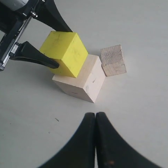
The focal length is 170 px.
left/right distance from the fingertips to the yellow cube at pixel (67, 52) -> left: 4.3 cm
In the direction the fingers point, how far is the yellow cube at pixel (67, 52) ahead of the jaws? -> 18.9 cm
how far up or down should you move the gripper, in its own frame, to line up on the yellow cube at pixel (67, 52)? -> up: 1.0 cm
